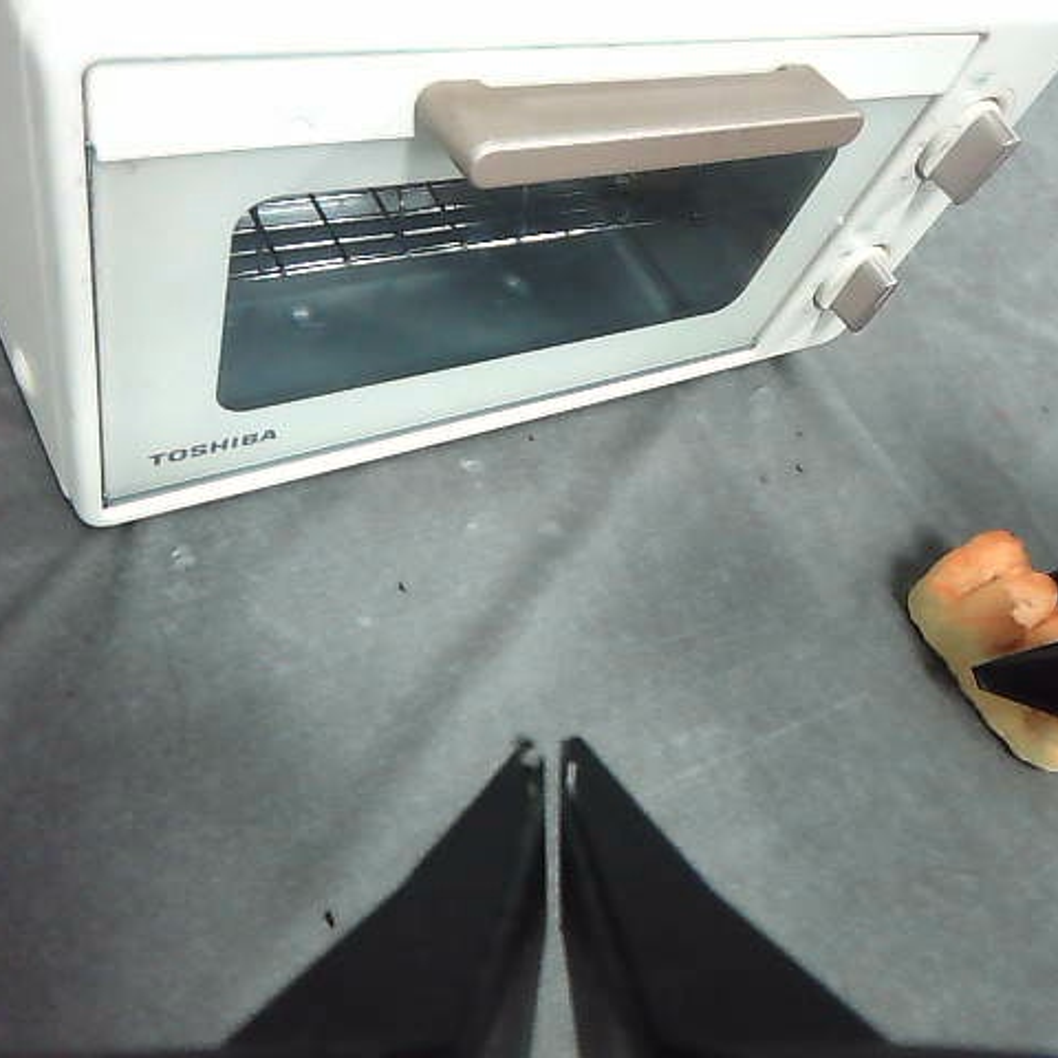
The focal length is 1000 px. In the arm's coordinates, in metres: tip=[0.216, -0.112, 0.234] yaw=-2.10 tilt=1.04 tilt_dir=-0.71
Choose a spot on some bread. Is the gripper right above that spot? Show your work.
Bread: pixel (981, 607)
Spot straight below the gripper: (351, 1052)
Error right in the image ~ 0.239 m
Error up in the image ~ 0.172 m
Image right, in the arm's axes = (cos(yaw), sin(yaw)) = (cos(-2.10), sin(-2.10)) = (-0.505, -0.863)
Image up, in the arm's axes = (-sin(yaw), cos(yaw)) = (0.863, -0.505)
Move = error right * image right + error up * image up = 0.239 * (-0.505, -0.863) + 0.172 * (0.863, -0.505) = (0.028, -0.293) m
New position = tip + move = (0.216, -0.112) + (0.028, -0.293) = (0.244, -0.405) m
Length of the move = sqrt(0.028**2 + (-0.293)**2) = 0.294 m
Lined up (within 0.02 m)? 0.294 >= 0.02, so no
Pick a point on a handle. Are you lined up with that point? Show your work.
Handle: pixel (530, 133)
Spot straight below the gripper: (351, 1052)
Error right in the image ~ -0.002 m
Error up in the image ~ 0.155 m
Image right, in the arm's axes = (cos(yaw), sin(yaw)) = (cos(-2.10), sin(-2.10)) = (-0.505, -0.863)
Image up, in the arm's axes = (-sin(yaw), cos(yaw)) = (0.863, -0.505)
Move = error right * image right + error up * image up = -0.002 * (-0.505, -0.863) + 0.155 * (0.863, -0.505) = (0.135, -0.077) m
New position = tip + move = (0.216, -0.112) + (0.135, -0.077) = (0.351, -0.189) m
Length of the move = sqrt(0.135**2 + (-0.077)**2) = 0.155 m
Lined up (within 0.02 m)? 0.155 >= 0.02, so no
